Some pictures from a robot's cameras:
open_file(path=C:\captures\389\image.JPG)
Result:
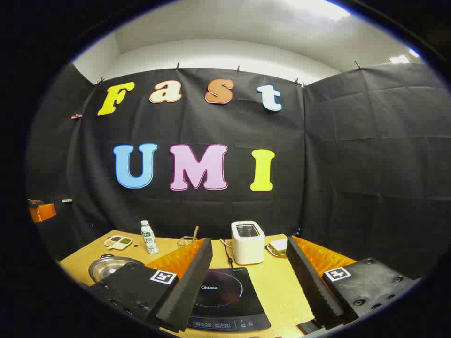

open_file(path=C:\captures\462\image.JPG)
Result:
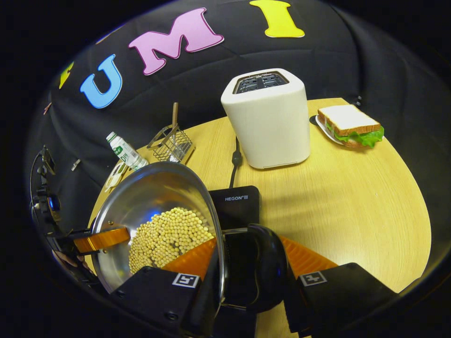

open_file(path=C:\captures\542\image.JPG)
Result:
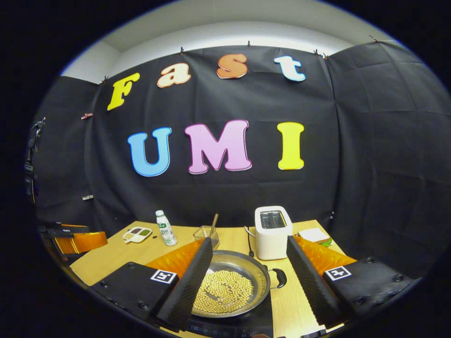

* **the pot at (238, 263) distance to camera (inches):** 14.7
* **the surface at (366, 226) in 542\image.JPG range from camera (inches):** 23.6
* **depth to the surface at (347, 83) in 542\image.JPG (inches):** 26.1
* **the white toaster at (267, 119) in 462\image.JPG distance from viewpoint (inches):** 7.8
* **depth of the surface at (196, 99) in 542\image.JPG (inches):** 34.2
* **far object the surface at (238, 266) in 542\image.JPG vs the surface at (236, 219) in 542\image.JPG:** surface at (236, 219) in 542\image.JPG
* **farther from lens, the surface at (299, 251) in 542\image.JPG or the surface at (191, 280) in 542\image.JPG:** surface at (299, 251) in 542\image.JPG
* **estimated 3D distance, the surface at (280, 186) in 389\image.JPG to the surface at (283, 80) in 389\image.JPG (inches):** 47.5
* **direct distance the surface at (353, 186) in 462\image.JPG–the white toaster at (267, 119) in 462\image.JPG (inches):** 7.3
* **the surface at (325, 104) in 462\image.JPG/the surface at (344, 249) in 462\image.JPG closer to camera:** surface at (344, 249) in 462\image.JPG
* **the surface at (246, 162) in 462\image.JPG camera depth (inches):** 12.7
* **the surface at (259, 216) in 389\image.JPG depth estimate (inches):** 41.6
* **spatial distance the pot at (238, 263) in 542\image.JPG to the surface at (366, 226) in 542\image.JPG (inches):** 36.9
